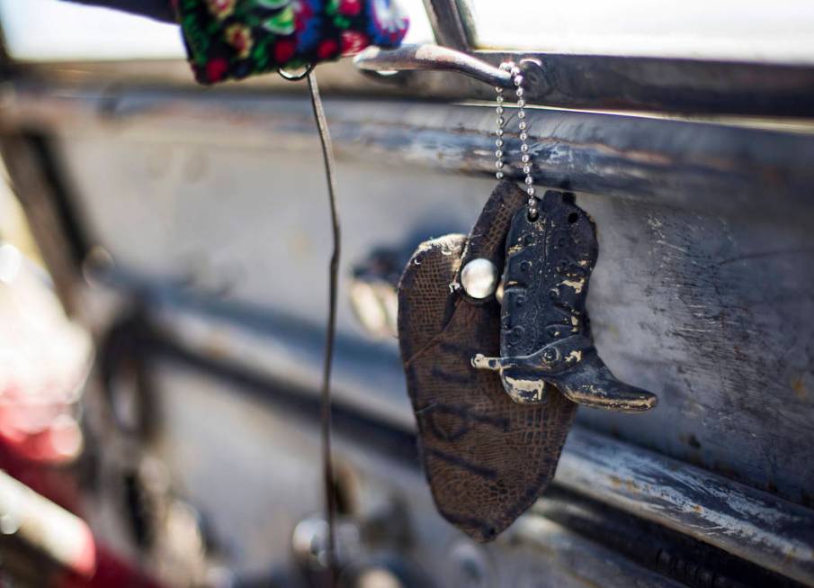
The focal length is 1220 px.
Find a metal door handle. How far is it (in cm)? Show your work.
Pixel: (431, 62)
Endpoints: (357, 55), (530, 60)
Apparent span = √((530 − 357)² + (60 − 55)²) = 173 px
Real span ≈ 5.7 cm
Distance from the camera = focal length × real span ÷ apparent span = 1220 × 5.7 ÷ 173 = 40.2 cm
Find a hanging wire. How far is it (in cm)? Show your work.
Pixel: (331, 324)
Endpoints: (309, 68), (331, 587)
Apparent span = √((331 − 309)² + (587 − 68)²) = 519 px
Real span ≈ 20.6 cm
Distance from the camera = focal length × real span ÷ apparent span = 1220 × 20.6 ÷ 519 = 48.4 cm
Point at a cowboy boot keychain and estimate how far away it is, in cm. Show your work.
Pixel: (503, 348)
Endpoints: (481, 538), (517, 70)
Apparent span = √((517 − 481)² + (538 − 70)²) = 469 px
Real span ≈ 15.6 cm
Distance from the camera = focal length × real span ÷ apparent span = 1220 × 15.6 ÷ 469 = 40.6 cm
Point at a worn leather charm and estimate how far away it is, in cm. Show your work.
Pixel: (466, 397)
Endpoints: (450, 235), (493, 538)
Apparent span = √((493 − 450)² + (538 − 235)²) = 306 px
Real span ≈ 10.3 cm
Distance from the camera = focal length × real span ÷ apparent span = 1220 × 10.3 ÷ 306 = 41.1 cm
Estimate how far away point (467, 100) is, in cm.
46.7
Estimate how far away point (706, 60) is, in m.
0.38
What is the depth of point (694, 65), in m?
0.38
